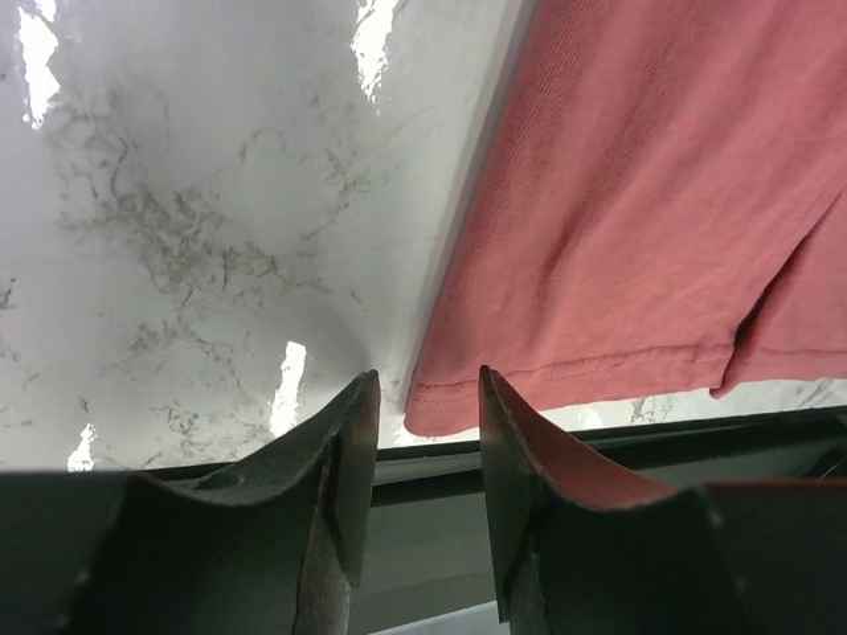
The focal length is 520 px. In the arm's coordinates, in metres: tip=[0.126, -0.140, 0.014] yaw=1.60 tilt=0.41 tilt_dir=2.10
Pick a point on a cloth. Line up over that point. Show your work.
Cloth: pixel (651, 245)
Where the gripper would land: (415, 366)
Offset right in the image ≈ 0.078 m
Offset up in the image ≈ 0.025 m
Image right, in the arm's axes = (cos(yaw), sin(yaw)) = (cos(1.60), sin(1.60)) = (-0.029, 1.000)
Image up, in the arm's axes = (-sin(yaw), cos(yaw)) = (-1.000, -0.029)
Move = offset right * image right + offset up * image up = 0.078 * (-0.029, 1.000) + 0.025 * (-1.000, -0.029) = (-0.027, 0.077) m
New position = tip + move = (0.126, -0.140) + (-0.027, 0.077) = (0.099, -0.063) m
Distance to move = sqrt((-0.027)^2 + 0.077^2) = 0.082 m
Lined up before the move (within 0.02 m)? 0.082 >= 0.02, so no
